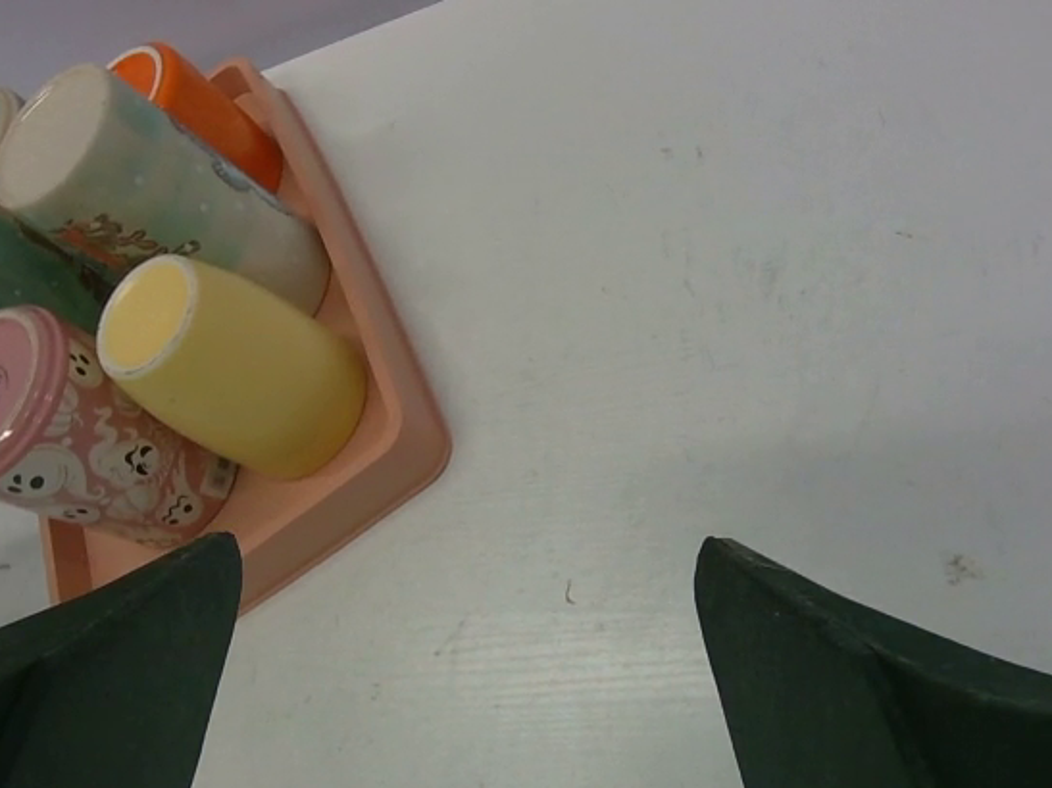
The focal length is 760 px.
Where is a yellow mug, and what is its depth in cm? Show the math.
Pixel: (224, 360)
Opposite edges: (112, 294), (349, 437)
Span in pixels = √((349 − 112)² + (437 − 294)²) = 277 px
True span ≈ 12.0 cm
Depth = focal length × true span ÷ span in pixels = 760 × 12.0 ÷ 277 = 32.9 cm
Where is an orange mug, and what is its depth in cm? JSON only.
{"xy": [150, 68], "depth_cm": 40.4}
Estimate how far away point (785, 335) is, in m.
0.317
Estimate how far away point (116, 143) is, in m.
0.311
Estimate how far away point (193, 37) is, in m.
0.552
